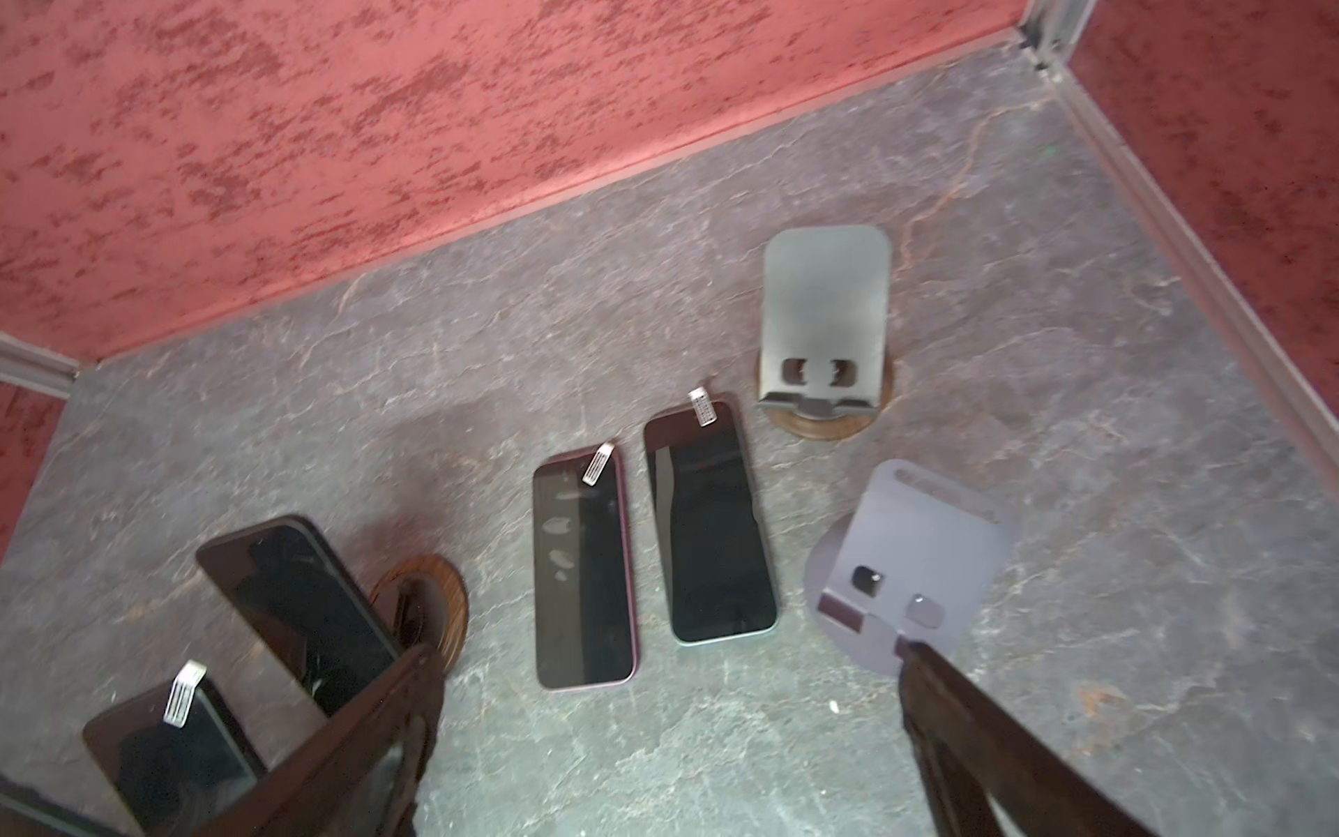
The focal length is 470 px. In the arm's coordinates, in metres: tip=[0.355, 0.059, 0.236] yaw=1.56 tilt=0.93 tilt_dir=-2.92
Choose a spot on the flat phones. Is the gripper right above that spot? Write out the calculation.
Flat phones: pixel (583, 572)
Where the gripper would land: (765, 648)
Error right in the image ~ -0.119 m
Error up in the image ~ 0.045 m
Image right, in the arm's axes = (cos(yaw), sin(yaw)) = (cos(1.56), sin(1.56)) = (0.011, 1.000)
Image up, in the arm's axes = (-sin(yaw), cos(yaw)) = (-1.000, 0.011)
Move = error right * image right + error up * image up = -0.119 * (0.011, 1.000) + 0.045 * (-1.000, 0.011) = (-0.046, -0.119) m
New position = tip + move = (0.355, 0.059) + (-0.046, -0.119) = (0.309, -0.060) m
Length of the move = sqrt((-0.046)**2 + (-0.119)**2) = 0.128 m
Lined up (within 0.02 m)? 0.128 >= 0.02, so no
